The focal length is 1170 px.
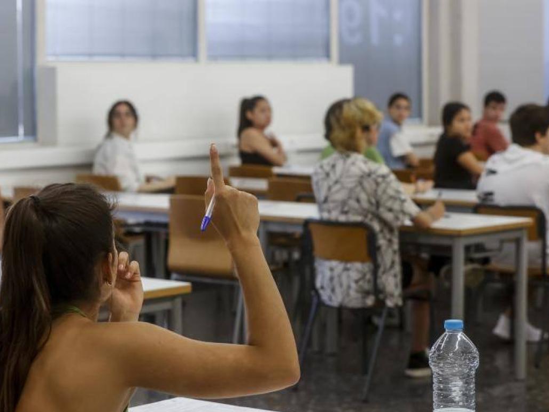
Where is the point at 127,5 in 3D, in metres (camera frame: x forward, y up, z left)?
(9.16, 1.57, 1.15)

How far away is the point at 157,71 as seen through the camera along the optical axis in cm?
918

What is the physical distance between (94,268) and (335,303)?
360 centimetres

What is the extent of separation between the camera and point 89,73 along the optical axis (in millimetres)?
8616

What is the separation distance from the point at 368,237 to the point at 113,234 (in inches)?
134

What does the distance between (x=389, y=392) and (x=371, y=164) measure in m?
1.02

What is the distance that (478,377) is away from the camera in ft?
18.1

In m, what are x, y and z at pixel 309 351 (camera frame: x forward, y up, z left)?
(6.09, -0.76, -0.18)

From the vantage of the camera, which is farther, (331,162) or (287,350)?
(331,162)

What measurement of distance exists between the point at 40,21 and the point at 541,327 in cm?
430

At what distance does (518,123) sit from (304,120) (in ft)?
15.3

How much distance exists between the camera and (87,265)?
1.75 metres

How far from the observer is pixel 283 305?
1.73 m

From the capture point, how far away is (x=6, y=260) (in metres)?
1.73

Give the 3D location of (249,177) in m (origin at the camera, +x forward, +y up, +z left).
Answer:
(8.25, 0.20, 0.18)

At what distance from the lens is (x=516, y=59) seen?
518 inches

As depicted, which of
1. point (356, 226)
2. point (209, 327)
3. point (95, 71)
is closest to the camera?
point (356, 226)

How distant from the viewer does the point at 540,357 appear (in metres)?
5.81

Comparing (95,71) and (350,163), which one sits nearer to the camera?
(350,163)

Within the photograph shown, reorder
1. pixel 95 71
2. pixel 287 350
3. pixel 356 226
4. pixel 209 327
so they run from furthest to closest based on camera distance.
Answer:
pixel 95 71
pixel 209 327
pixel 356 226
pixel 287 350

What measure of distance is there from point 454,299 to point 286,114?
5.16 meters

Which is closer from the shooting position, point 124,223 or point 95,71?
point 124,223

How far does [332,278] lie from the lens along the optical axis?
5.30 meters
